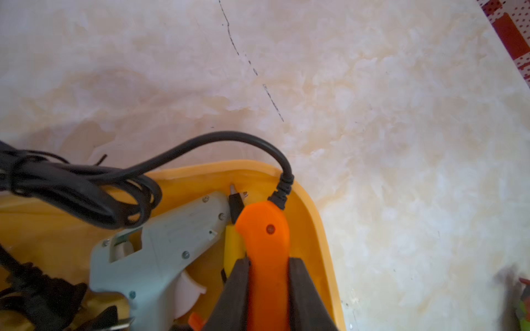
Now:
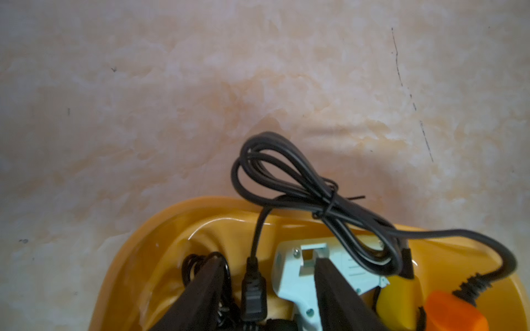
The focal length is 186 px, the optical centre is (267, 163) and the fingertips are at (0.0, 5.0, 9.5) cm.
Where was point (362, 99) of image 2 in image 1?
[194, 78]
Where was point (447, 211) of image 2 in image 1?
[307, 166]
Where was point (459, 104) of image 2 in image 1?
[303, 58]
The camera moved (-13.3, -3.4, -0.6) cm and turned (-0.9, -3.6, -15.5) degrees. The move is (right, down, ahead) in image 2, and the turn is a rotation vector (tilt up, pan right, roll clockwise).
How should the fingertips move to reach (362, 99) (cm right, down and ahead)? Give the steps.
In image 1: (194, 78)
Lens distortion: small
With the camera's turn undone = (194, 78) rotated by (0.9, 3.6, 15.5) degrees = (232, 61)
Disparity in x = 232 − 362 = -130 px
Pixels from centre = 232 − 267 = -35 px
Depth = (focal length × move right − pixels from centre × move ahead) ÷ disparity = (186 × (-13.3) − (-35) × (-0.6)) ÷ (-130) = (-2473.8 − 21) ÷ (-130) = -2494.8 ÷ (-130) = 19.2 cm
Right of the camera ≈ 9.7 cm
Down from the camera ≈ -6.1 cm
From the fingertips = (right, down, depth) − fingertips = (9.7, -6.1, 19.2) − (0.0, 5.0, 9.5) = (9.7, -11.1, 9.7) cm
Between the fingers? no
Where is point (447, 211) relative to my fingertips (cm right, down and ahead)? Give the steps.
In image 1: (307, 166)
Lens distortion: small
With the camera's turn undone = (307, 166) rotated by (0.9, 3.6, 15.5) degrees = (317, 175)
Disparity in x = 317 − 447 = -130 px
Pixels from centre = 317 − 267 = 50 px
Depth = (focal length × move right − pixels from centre × move ahead) ÷ disparity = (186 × (-13.3) − 50 × (-0.6)) ÷ (-130) = (-2473.8 − (-30)) ÷ (-130) = -2443.8 ÷ (-130) = 18.8 cm
Right of the camera ≈ 18.2 cm
Down from the camera ≈ 4.6 cm
From the fingertips = (right, down, depth) − fingertips = (18.2, 4.6, 18.8) − (0.0, 5.0, 9.5) = (18.2, -0.4, 9.3) cm
Between the fingers? no
